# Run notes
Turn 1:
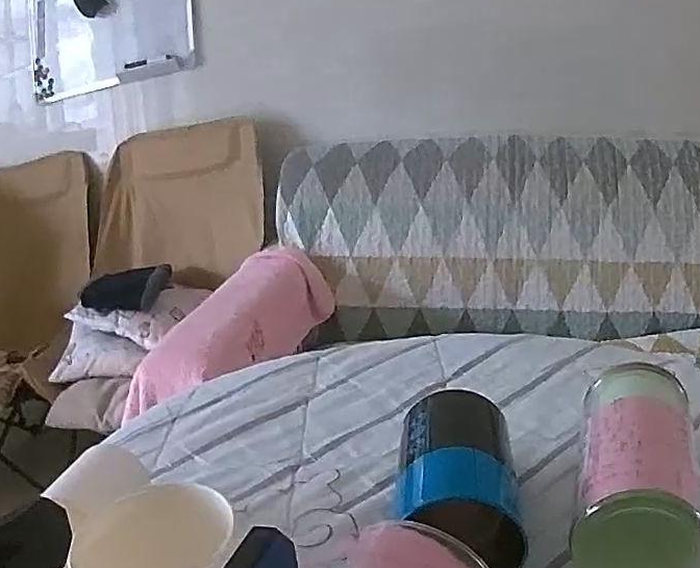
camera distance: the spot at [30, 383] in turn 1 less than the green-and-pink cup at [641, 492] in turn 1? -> no
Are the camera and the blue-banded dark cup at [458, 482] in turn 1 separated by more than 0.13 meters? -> yes
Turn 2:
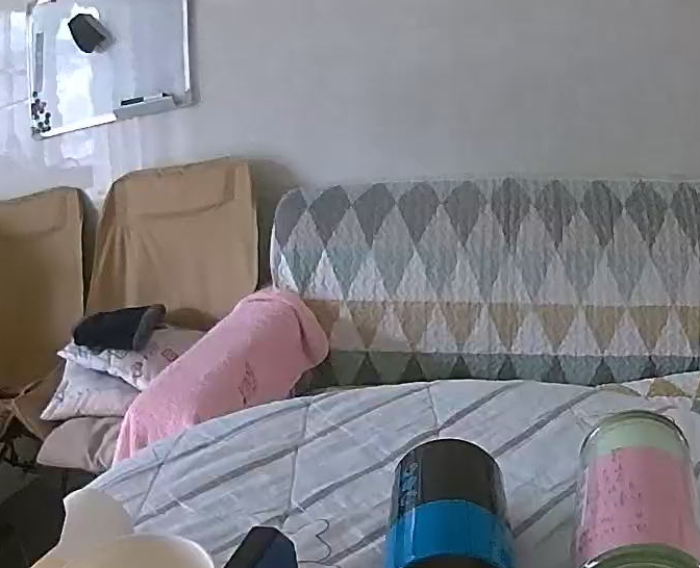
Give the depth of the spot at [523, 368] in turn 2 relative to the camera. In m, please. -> 1.33 meters
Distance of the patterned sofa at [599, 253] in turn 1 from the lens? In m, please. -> 1.30 meters
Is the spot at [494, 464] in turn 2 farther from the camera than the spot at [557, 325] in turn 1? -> no
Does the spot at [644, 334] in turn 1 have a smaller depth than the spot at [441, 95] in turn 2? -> yes
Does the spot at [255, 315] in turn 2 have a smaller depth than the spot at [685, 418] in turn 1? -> no
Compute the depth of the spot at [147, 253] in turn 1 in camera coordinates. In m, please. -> 1.67 meters
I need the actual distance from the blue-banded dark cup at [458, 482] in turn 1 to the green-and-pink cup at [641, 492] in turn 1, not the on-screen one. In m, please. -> 0.08 meters
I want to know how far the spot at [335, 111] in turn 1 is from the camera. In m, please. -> 1.57 meters
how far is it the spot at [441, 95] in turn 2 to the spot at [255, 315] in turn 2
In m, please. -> 0.68 meters
